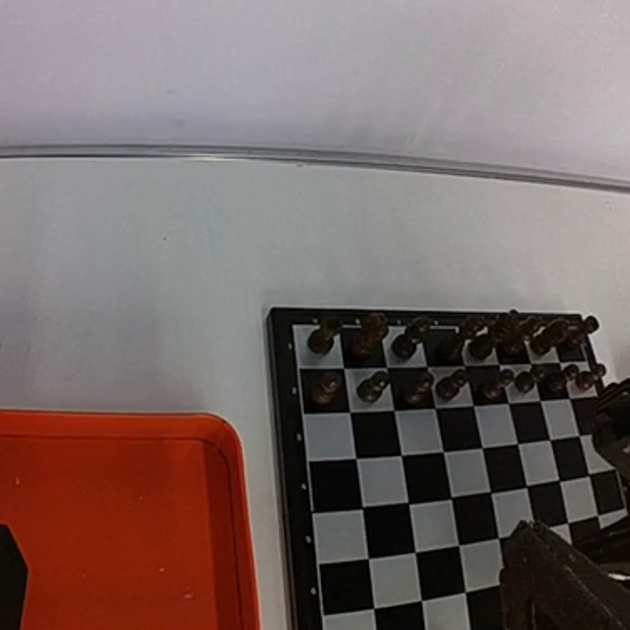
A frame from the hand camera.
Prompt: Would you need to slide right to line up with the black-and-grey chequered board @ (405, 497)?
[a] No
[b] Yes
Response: b

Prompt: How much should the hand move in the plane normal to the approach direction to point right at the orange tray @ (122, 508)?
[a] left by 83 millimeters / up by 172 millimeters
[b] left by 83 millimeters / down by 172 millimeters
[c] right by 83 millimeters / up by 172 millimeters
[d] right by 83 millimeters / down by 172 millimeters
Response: b

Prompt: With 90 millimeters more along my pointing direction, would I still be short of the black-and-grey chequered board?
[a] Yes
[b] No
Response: a

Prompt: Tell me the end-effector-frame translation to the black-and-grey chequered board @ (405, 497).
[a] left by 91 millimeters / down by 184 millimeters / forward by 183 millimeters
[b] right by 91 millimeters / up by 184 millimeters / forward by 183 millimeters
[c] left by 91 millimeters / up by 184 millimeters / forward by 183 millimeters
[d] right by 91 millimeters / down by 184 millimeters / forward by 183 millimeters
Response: d

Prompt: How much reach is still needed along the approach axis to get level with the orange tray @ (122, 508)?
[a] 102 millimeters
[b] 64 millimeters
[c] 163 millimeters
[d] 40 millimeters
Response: c

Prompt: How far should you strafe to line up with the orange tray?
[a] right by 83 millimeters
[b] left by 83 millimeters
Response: b

